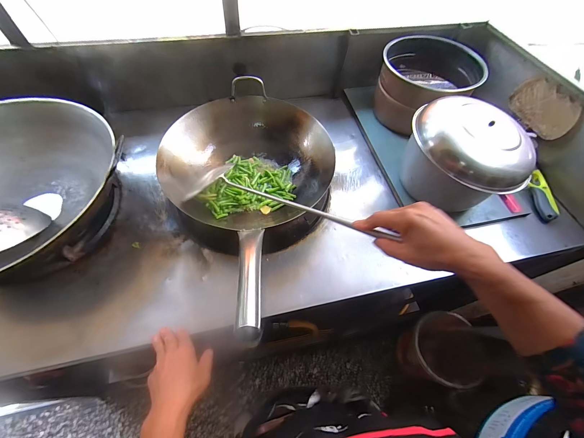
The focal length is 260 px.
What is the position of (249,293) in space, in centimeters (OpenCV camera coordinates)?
(-5.5, 9.6, 33.9)

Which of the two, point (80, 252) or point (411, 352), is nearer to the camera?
point (80, 252)

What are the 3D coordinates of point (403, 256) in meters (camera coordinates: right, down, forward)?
(0.134, 0.045, 0.317)

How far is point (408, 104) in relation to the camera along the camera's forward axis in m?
0.585

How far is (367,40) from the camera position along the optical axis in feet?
1.972

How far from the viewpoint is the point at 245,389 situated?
1005 mm

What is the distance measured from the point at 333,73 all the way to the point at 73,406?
1426mm

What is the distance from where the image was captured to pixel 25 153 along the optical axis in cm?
57.7

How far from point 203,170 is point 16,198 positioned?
0.407 meters

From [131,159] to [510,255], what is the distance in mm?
937

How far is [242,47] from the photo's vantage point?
0.654 metres

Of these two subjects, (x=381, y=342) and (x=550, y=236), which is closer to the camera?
(x=550, y=236)

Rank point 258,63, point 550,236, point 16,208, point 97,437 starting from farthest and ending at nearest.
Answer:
point 97,437, point 258,63, point 550,236, point 16,208

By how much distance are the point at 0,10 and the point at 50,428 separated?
1.228 metres

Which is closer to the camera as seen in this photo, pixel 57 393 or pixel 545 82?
pixel 545 82

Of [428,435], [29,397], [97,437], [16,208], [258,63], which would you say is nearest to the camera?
[428,435]

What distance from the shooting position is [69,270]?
49.9cm

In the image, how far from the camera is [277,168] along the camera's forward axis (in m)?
0.625

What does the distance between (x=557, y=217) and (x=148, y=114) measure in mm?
951

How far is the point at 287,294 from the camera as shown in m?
0.507

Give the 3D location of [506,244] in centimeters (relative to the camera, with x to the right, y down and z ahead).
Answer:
(50.9, 6.1, 62.1)

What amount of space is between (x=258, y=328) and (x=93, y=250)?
423 mm

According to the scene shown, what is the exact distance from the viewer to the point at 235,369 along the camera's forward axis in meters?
1.040
